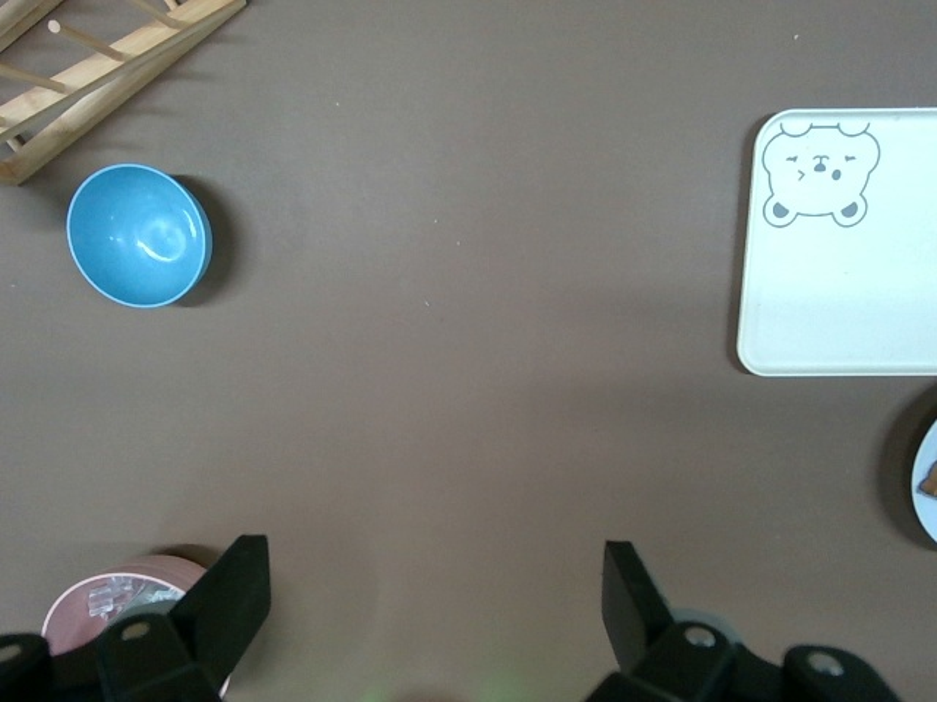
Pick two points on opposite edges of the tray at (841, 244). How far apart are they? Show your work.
Physical size ≈ 26.9 cm
Edge pixels: (837, 110), (837, 375)
Apparent size = 375 - 110 = 265 px
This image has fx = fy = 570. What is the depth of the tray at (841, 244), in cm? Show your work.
Depth = focal length × physical size / apparent size = 570 × 26.9 / 265 = 57.9 cm
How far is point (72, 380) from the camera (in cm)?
62.2
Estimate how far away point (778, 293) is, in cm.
58.8
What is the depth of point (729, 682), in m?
0.10
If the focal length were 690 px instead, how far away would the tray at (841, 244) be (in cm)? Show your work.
Depth = focal length × physical size / apparent size = 690 × 26.9 / 265 = 70.0 cm
